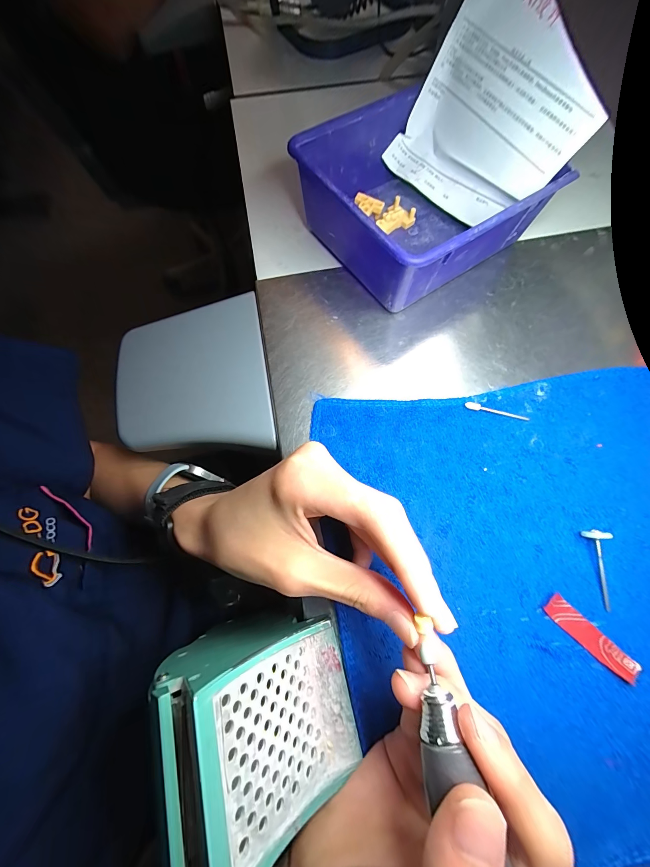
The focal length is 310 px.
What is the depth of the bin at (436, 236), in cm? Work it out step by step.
Endpoints: (366, 289), (570, 166)
Real span ≈ 20.3 cm
Span in pixels = sqrt((570 - 366)^2 + (289 - 166)^2) = 238 px
Depth = focal length * real span / span in pixels = 310 * 20.3 / 238 = 26.4 cm
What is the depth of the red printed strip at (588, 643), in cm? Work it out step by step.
Endpoints: (548, 601), (637, 678)
Real span ≈ 7.1 cm
Span in pixels = sqrt((637 - 548)^2 + (678 - 601)^2) = 118 px
Depth = focal length * real span / span in pixels = 310 * 7.1 / 118 = 18.7 cm
